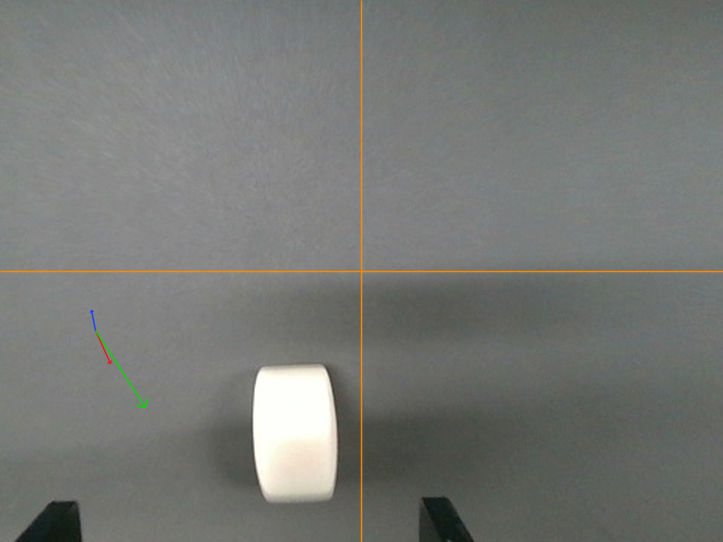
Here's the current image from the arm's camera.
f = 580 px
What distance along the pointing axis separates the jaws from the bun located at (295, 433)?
approx. 4 inches
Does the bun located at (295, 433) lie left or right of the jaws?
right
